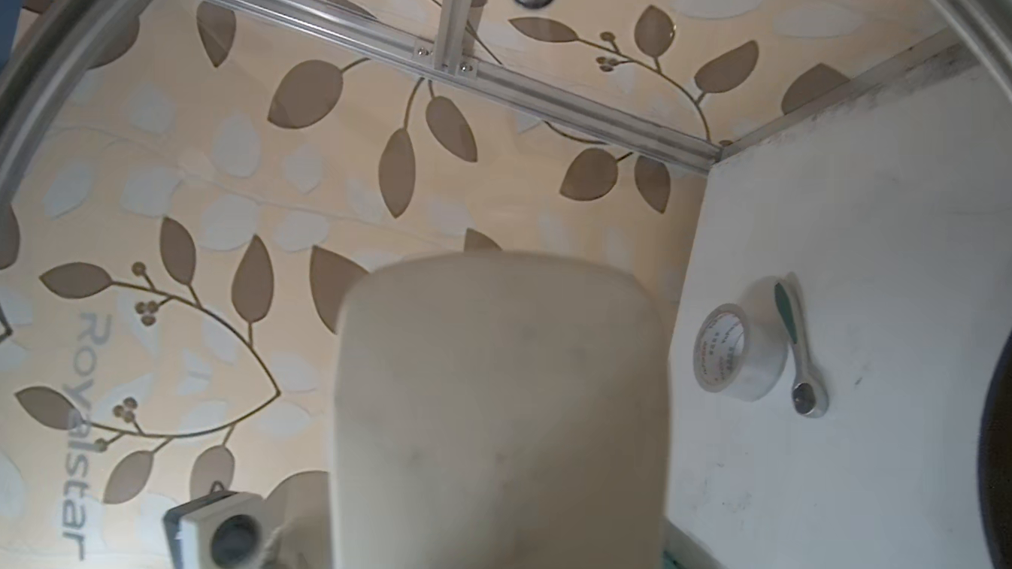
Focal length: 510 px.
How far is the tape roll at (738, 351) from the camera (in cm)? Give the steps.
Physical size ≈ 8.5 cm
Opposite edges: (723, 392), (754, 318)
Size in the image = √((754 − 723)² + (392 − 318)²) = 80 px
Depth = focal length × physical size / size in the image = 510 × 8.5 / 80 = 54.2 cm
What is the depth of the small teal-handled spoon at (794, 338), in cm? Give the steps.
Physical size ≈ 14.3 cm
Opposite edges: (780, 280), (814, 416)
Size in the image = √((814 − 780)² + (416 − 280)²) = 140 px
Depth = focal length × physical size / size in the image = 510 × 14.3 / 140 = 52.1 cm
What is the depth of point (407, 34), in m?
0.680
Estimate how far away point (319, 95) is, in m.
0.688
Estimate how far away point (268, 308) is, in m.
0.692
